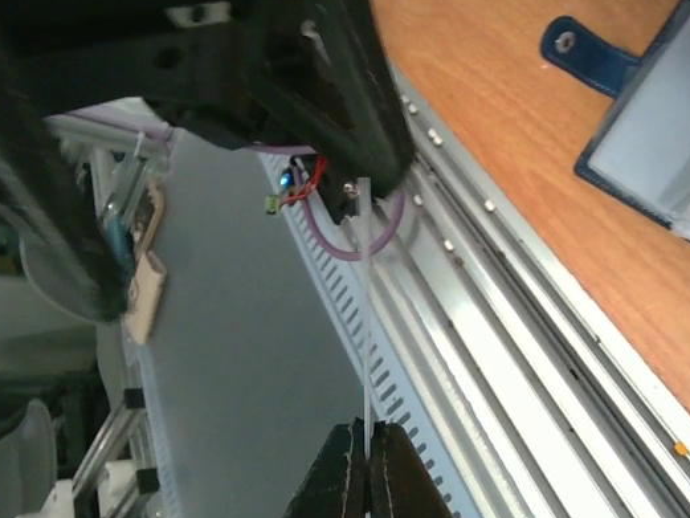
Of pixel x=305, y=290 and pixel x=0, y=74, the one in front from the camera's view is pixel x=0, y=74.
Of pixel x=481, y=362 and pixel x=183, y=404, the one nearer the lens is pixel x=481, y=362.
Of pixel x=326, y=363 and pixel x=490, y=379, nearest the camera position is pixel x=490, y=379.
Measured from the camera, pixel x=648, y=121 is nine inches away.
